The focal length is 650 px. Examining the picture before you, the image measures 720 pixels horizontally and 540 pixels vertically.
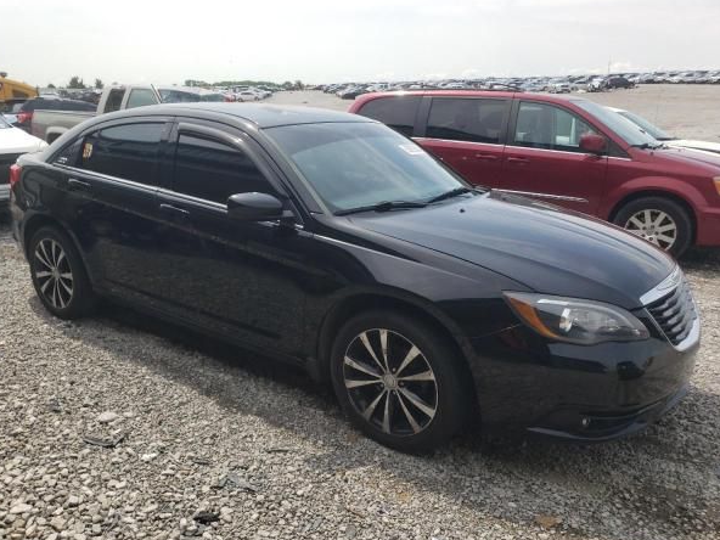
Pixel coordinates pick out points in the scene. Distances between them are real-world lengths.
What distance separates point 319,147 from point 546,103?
173 inches

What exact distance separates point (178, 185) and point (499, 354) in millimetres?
2243

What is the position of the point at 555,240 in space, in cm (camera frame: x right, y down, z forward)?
(100, -15, 333)

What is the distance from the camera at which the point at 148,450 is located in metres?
3.18

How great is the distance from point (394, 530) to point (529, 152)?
552 centimetres

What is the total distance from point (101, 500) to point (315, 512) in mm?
928

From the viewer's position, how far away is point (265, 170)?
11.8ft

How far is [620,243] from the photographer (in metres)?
3.49

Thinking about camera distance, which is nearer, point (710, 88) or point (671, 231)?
point (671, 231)

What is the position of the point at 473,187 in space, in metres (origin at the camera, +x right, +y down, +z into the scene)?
(0.77, -0.55, 4.38)

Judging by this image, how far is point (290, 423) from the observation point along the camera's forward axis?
3492 mm

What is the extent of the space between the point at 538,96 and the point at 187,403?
219 inches

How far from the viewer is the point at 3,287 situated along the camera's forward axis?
5627mm

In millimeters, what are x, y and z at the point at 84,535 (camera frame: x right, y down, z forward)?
(-1101, 1062, 2568)

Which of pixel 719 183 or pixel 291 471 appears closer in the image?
pixel 291 471

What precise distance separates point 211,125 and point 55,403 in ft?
6.01

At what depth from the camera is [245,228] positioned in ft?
11.8

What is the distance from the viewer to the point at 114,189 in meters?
4.29

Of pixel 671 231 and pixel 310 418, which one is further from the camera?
pixel 671 231

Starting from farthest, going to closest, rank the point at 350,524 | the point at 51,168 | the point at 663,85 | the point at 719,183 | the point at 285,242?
the point at 663,85 → the point at 719,183 → the point at 51,168 → the point at 285,242 → the point at 350,524

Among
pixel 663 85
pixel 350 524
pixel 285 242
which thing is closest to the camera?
pixel 350 524

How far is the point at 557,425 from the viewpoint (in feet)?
9.41

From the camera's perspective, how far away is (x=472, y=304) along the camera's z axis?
290cm
